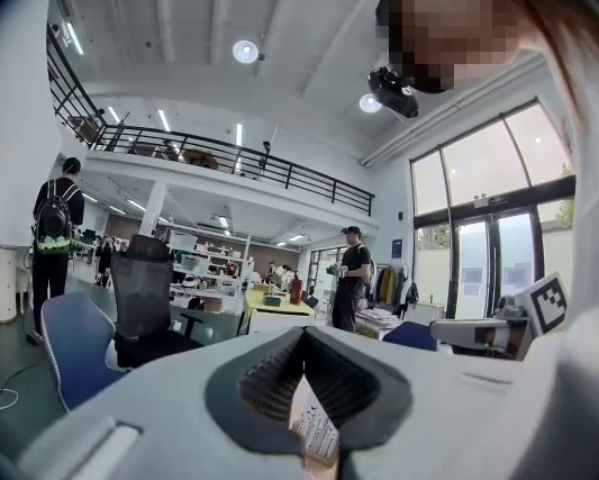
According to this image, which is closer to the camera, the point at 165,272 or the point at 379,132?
the point at 165,272

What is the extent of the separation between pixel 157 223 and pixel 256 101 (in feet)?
13.147

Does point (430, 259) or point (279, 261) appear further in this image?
point (279, 261)

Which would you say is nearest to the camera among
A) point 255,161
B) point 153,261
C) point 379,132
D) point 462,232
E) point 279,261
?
point 153,261

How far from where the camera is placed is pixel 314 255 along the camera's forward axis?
7.115m

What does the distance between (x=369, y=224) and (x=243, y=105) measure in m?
4.799

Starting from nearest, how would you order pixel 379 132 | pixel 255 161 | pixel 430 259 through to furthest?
pixel 430 259 → pixel 255 161 → pixel 379 132

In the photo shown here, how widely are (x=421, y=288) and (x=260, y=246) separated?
246.09 inches

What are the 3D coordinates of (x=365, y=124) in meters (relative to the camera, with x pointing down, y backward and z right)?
(-3.638, -4.511, 2.036)

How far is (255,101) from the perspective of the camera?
154.37 inches

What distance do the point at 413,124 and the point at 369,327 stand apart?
4.807 m

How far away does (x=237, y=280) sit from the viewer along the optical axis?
3.258 m

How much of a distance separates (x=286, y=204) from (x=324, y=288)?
3.827m

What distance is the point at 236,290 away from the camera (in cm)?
323.7

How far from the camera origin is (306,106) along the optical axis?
14.220 ft

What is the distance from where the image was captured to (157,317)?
997mm

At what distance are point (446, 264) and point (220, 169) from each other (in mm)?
5766

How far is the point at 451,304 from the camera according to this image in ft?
8.150

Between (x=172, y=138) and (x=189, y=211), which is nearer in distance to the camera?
(x=172, y=138)

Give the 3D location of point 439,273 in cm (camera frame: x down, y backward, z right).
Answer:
(69.6, -290.3, 295.9)

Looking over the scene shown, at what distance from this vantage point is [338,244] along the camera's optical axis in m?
5.993

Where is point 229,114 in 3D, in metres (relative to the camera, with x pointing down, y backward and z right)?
(-3.680, -4.135, -2.043)

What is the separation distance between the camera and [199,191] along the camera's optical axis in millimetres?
3231
